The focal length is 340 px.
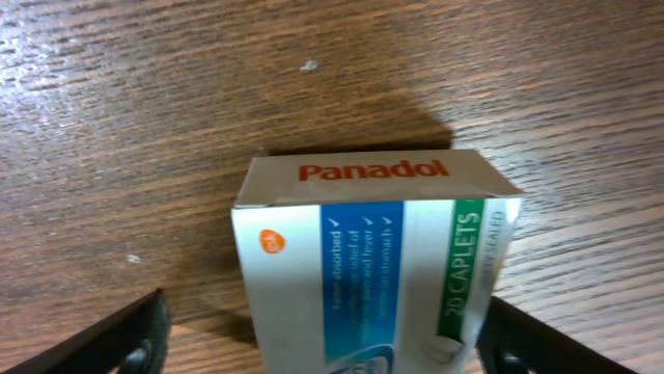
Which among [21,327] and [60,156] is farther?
[21,327]

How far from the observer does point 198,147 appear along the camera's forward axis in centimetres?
7.4

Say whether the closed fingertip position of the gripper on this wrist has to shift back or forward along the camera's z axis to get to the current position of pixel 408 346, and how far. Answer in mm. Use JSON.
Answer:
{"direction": "back", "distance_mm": 23}

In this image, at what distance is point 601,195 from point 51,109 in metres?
0.134

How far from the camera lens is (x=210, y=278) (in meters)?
0.091

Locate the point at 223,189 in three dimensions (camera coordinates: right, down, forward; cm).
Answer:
(-2.5, 0.1, 7.9)

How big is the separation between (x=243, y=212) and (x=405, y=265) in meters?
0.030

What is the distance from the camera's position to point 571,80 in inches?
2.97

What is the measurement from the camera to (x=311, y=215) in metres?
0.055

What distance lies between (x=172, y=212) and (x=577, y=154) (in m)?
0.102

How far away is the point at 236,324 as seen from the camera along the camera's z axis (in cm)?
9.9

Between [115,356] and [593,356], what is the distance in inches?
3.69

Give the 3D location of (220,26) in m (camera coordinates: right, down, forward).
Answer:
(-0.021, -0.030, 0.064)

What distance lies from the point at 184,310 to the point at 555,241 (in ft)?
0.357

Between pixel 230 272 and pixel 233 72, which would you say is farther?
pixel 230 272

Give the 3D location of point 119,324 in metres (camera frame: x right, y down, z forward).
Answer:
(-0.045, 0.030, 0.072)

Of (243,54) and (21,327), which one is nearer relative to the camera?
(243,54)

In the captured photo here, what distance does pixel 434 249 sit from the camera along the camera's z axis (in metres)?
0.060

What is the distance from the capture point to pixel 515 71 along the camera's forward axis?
0.073 metres

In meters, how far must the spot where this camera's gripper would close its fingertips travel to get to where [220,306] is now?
0.031

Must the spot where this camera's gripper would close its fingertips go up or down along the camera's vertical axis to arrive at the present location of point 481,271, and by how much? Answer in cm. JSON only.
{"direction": "up", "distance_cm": 1.9}

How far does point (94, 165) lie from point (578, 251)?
13.2 centimetres

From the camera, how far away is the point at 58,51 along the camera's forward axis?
2.48 inches

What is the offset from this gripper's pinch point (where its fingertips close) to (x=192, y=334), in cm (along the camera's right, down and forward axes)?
(-4.0, 0.9, 0.5)

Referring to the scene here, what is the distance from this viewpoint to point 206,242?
3.37 inches
